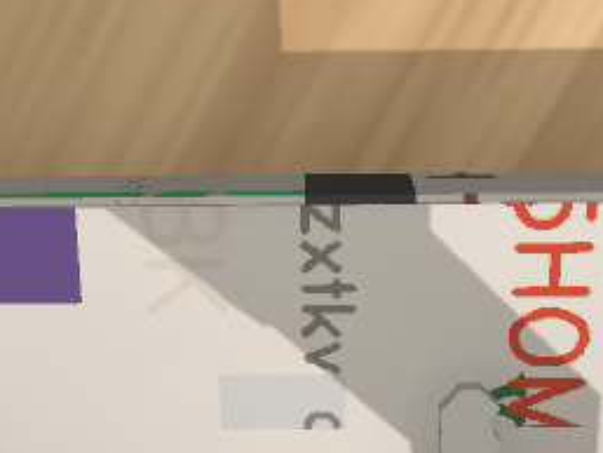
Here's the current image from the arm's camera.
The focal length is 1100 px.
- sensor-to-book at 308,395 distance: 14.8 centimetres
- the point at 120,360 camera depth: 14.7 centimetres
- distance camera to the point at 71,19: 14.6 centimetres
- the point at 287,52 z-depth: 14.7 centimetres
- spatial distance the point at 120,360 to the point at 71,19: 4.6 centimetres
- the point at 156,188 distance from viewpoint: 14.5 centimetres
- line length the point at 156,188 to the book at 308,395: 3.4 centimetres
